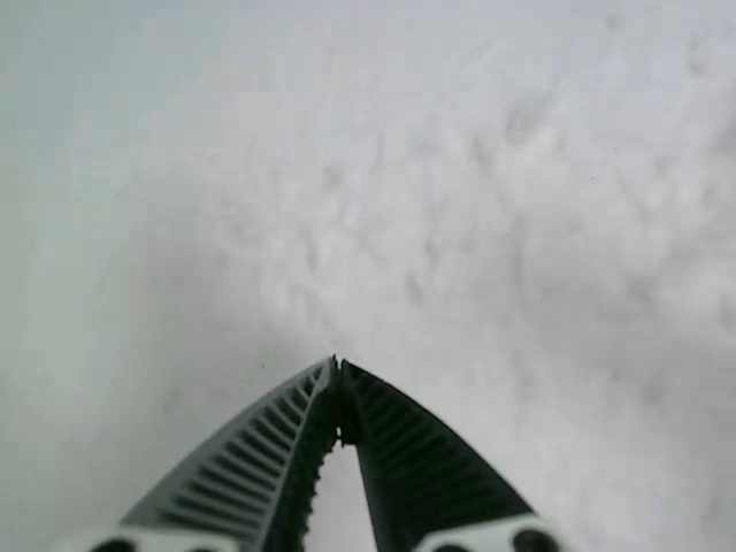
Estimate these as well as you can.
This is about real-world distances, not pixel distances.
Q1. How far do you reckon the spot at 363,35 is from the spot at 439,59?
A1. They're about 30 millimetres apart.

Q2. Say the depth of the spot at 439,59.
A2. 178 millimetres.

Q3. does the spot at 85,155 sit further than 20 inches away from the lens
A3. No.

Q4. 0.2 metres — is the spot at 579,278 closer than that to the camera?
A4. Yes.

